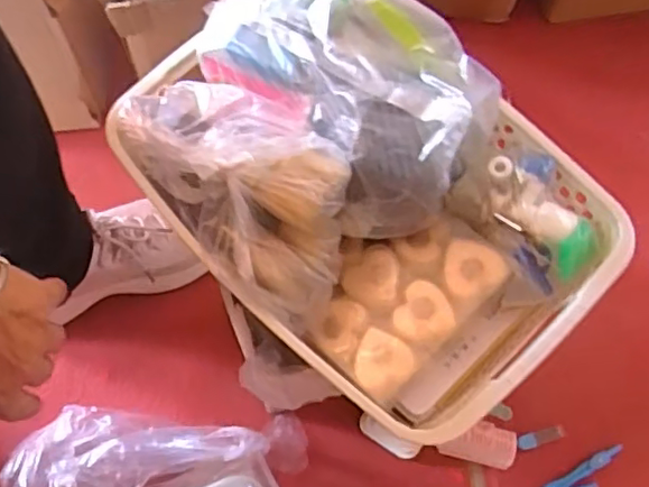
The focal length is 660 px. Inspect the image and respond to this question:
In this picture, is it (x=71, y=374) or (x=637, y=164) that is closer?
(x=71, y=374)

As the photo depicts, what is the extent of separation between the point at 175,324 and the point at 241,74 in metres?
0.354

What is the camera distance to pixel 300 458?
63.8cm

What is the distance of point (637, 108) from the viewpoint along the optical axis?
82.1 cm

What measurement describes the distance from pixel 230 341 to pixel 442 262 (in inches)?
12.98

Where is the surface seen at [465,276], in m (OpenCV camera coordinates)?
(0.085, 0.021, 0.403)

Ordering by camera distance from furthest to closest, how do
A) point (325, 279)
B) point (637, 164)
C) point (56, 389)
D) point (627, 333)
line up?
1. point (637, 164)
2. point (627, 333)
3. point (56, 389)
4. point (325, 279)

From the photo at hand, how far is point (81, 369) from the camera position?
0.664m

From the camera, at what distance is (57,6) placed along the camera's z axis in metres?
0.636

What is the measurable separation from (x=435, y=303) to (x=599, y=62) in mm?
572

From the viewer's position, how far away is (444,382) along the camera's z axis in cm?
40.0

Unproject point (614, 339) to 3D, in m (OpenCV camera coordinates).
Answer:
(0.307, 0.103, 0.714)

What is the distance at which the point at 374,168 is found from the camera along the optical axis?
375mm

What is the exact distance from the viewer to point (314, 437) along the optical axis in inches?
25.34

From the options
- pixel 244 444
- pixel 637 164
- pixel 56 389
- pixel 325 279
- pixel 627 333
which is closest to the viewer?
pixel 325 279

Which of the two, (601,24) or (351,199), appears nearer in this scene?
(351,199)

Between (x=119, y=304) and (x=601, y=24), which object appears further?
(x=601, y=24)

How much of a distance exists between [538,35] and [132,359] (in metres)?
0.625

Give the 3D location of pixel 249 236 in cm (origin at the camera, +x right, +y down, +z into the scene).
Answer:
(-4.1, -0.4, 35.8)

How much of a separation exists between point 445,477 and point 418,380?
0.922ft

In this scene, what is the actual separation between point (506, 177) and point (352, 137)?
9.9 centimetres

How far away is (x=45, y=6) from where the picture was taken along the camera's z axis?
2.057 feet

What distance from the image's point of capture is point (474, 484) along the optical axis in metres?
0.637
